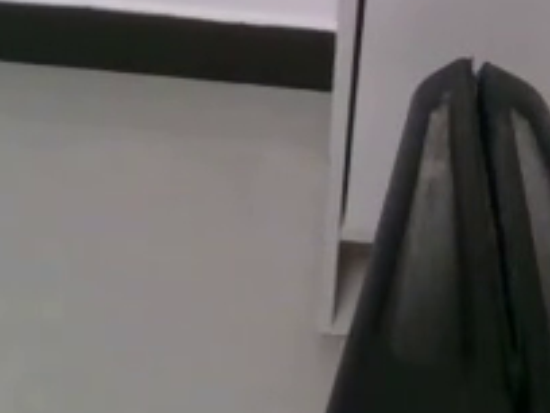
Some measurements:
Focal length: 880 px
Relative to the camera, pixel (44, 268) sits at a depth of 627 mm.
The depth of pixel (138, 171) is 672 mm.
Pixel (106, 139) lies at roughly 689 mm from the camera.
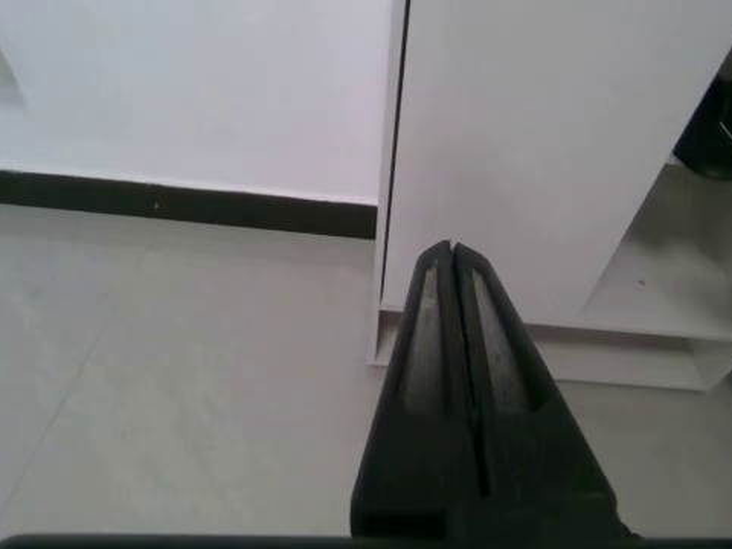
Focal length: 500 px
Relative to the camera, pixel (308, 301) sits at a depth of 677 mm.
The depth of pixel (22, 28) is 590 mm.
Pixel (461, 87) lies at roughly 343 mm from the camera.
